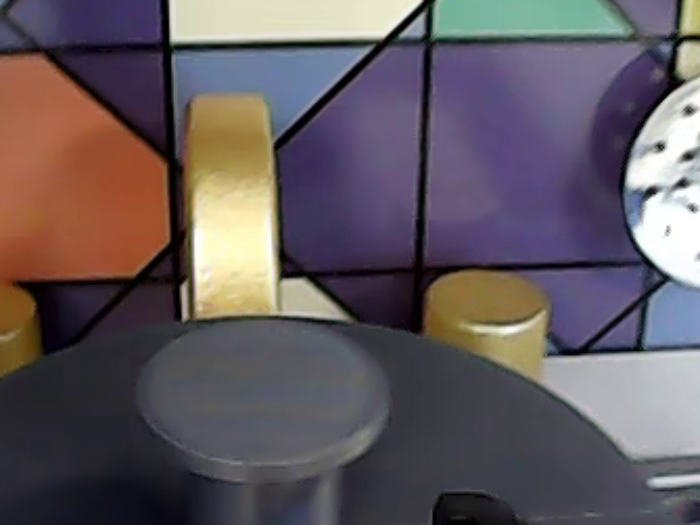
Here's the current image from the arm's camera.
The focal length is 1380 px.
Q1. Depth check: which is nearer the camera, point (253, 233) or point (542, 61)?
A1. Should be point (253, 233).

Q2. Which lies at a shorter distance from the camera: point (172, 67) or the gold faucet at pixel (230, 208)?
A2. Closer: the gold faucet at pixel (230, 208)

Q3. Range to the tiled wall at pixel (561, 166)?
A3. I'd say 29.3 cm.

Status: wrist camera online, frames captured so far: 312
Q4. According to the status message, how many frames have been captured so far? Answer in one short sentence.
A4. The status message says 312 frames have been captured.

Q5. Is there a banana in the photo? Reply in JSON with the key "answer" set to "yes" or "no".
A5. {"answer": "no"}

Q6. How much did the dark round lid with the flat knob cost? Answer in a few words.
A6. Can't tell from the photo.

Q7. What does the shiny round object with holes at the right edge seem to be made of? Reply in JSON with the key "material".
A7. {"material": "metal"}

